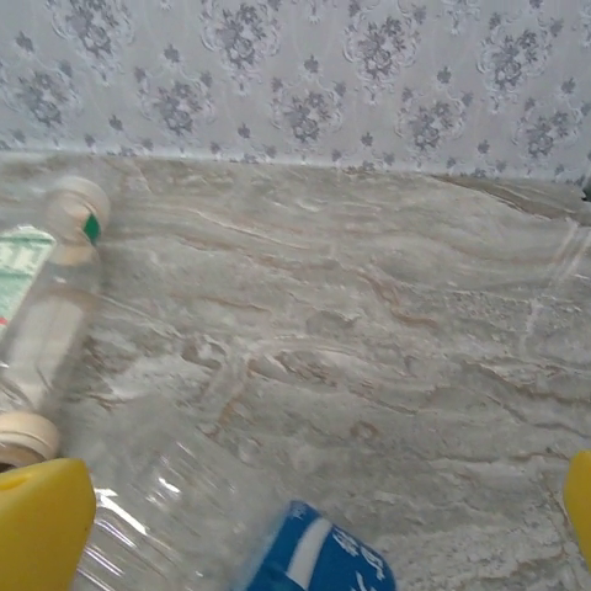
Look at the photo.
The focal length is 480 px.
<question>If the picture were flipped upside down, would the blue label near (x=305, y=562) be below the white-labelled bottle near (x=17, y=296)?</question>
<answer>no</answer>
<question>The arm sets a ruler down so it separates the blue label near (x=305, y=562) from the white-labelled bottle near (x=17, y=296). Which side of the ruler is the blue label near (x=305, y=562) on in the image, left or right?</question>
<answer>right</answer>
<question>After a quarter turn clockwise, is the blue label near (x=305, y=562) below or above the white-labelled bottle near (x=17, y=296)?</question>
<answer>below</answer>
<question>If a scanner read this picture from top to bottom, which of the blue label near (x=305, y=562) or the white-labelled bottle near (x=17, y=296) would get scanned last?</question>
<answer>the blue label</answer>
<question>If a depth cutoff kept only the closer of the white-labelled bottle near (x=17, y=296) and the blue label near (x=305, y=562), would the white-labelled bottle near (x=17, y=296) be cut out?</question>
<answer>yes</answer>
